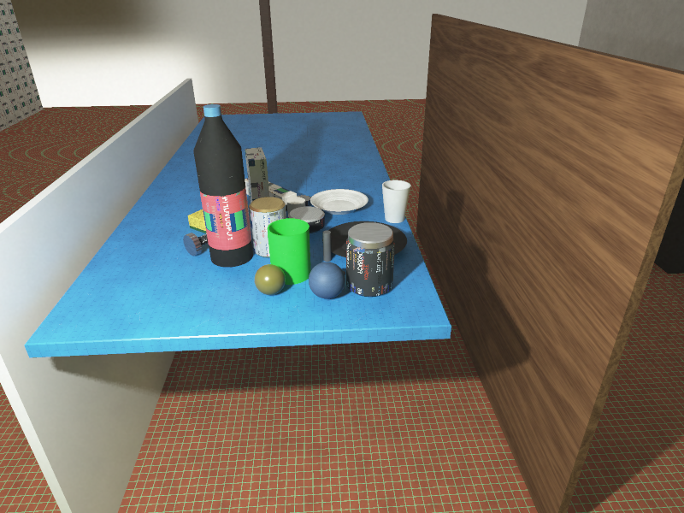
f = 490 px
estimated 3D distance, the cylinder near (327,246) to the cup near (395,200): 0.24 metres
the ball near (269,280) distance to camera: 0.87 metres
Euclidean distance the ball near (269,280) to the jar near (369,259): 0.18 metres
